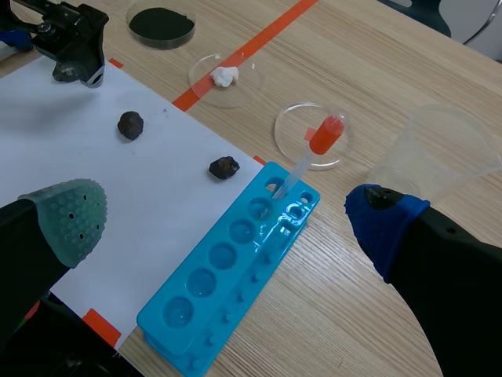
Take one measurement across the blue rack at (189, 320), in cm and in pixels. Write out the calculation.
True size ≈ 12.9 cm
Edge pixels: (163, 355), (272, 200)
Size in the image = sqrt((272 - 163)^2 + (355 - 200)^2) = 189 px
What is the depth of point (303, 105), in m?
0.379
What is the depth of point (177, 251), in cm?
27.9
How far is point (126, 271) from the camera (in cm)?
26.6
